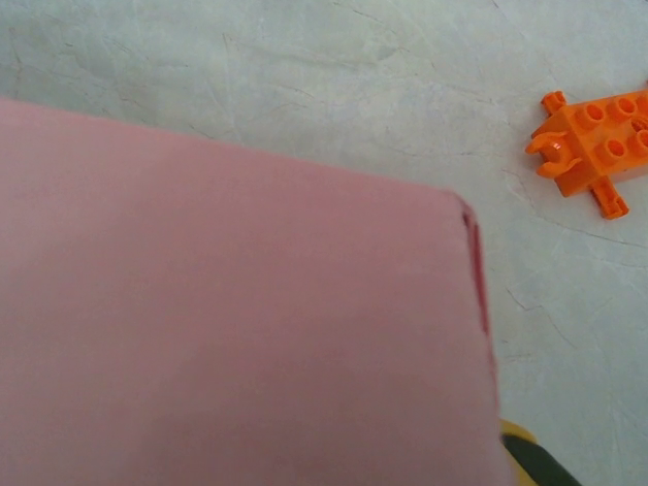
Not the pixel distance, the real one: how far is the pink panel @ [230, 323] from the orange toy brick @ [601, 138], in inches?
6.1 in.
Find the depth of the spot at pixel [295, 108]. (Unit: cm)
16.1 cm.
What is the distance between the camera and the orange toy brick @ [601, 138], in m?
0.158 m.
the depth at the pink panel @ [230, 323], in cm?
11.8 cm.
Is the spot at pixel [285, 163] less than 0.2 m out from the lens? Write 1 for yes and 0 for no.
1
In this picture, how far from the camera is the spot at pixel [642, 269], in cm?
16.4 cm.
